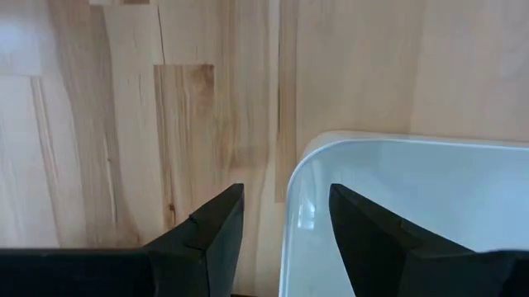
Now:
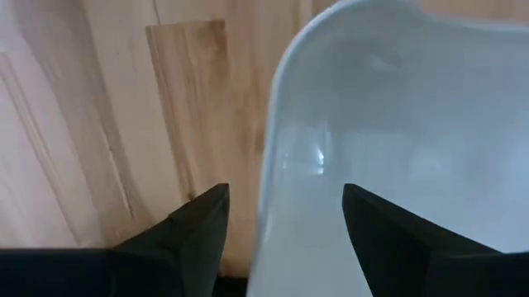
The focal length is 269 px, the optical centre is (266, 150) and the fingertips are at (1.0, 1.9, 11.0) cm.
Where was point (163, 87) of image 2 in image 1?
[160, 111]
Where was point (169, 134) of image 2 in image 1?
[159, 150]
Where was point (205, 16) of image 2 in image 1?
[199, 61]
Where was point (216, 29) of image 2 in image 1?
[206, 70]
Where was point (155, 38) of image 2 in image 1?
[160, 74]
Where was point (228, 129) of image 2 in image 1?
[209, 150]
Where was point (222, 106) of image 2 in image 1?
[205, 130]
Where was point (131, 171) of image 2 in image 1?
[122, 183]
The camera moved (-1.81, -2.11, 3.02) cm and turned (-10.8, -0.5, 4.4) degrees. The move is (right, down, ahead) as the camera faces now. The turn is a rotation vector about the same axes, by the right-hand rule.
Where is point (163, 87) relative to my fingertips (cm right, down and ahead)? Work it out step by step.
Match in image 1: (160, 111)
Lens distortion: small
Without the rotation = (160, 111) rotated by (10.8, 0.5, -4.4) degrees = (153, 66)
Disparity in y = 66 - 87 = -21 px
Pixels from centre = 66 - 150 = -84 px
Depth = (focal length * move down - pixels from centre * move ahead) / disparity = (269 * (-2.11) - (-84) * 3.02) / (-21) = (-567.59 - (-253.68)) / (-21) = -313.91 / (-21) = 14.9 cm
Right of the camera = (x - centre x) * depth / focal length = (163 - 266) * 14.9 / 269 = -5.7 cm
Down from the camera = (y - centre y) * depth / focal length = (87 - 150) * 14.9 / 269 = -3.5 cm
From the fingertips = (right, down, depth) - fingertips = (-5.7, -3.5, 14.9) - (1.0, 1.9, 11.0) = (-6.7, -5.4, 3.9) cm
Would the fingertips close on that exact spot? no
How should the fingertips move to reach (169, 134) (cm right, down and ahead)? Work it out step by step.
Match in image 1: (159, 150)
Lens distortion: small
Without the rotation = (159, 150) rotated by (10.8, 0.5, -4.4) degrees = (158, 107)
Disparity in y = 107 - 134 = -27 px
Pixels from centre = 107 - 150 = -43 px
Depth = (focal length * move down - pixels from centre * move ahead) / disparity = (269 * (-2.11) - (-43) * 3.02) / (-27) = (-567.59 - (-129.86)) / (-27) = -437.73 / (-27) = 16.2 cm
Right of the camera = (x - centre x) * depth / focal length = (169 - 266) * 16.2 / 269 = -5.8 cm
Down from the camera = (y - centre y) * depth / focal length = (134 - 150) * 16.2 / 269 = -1.0 cm
From the fingertips = (right, down, depth) - fingertips = (-5.8, -1.0, 16.2) - (1.0, 1.9, 11.0) = (-6.8, -2.9, 5.2) cm
Would the fingertips close on that exact spot? no
